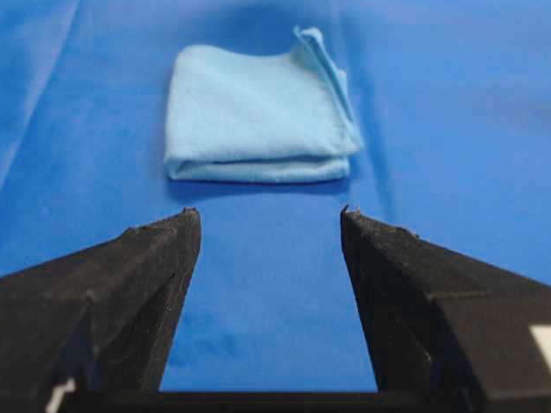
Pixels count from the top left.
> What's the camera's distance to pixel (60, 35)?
around 55.3 cm
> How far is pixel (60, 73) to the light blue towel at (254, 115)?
around 20.0 cm
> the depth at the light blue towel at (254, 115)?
around 44.4 cm
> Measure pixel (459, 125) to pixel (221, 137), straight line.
around 19.1 cm
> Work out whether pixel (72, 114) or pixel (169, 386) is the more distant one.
pixel (72, 114)
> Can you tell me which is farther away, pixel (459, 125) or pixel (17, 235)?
pixel (459, 125)
